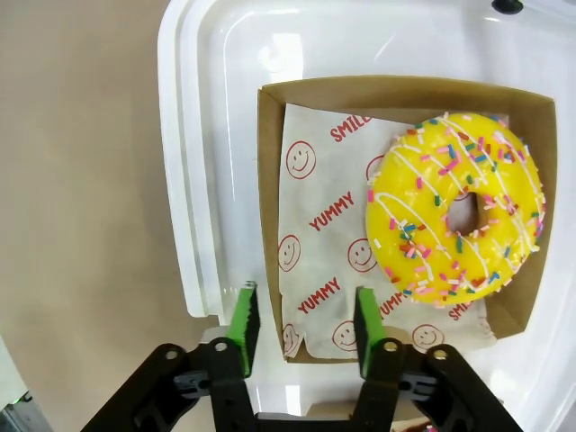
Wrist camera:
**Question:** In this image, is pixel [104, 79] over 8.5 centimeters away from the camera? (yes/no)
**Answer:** yes

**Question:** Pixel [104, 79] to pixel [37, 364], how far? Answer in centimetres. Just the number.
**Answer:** 27.0

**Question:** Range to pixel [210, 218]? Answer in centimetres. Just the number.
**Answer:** 15.3

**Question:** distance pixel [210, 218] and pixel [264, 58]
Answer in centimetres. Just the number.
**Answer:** 8.1

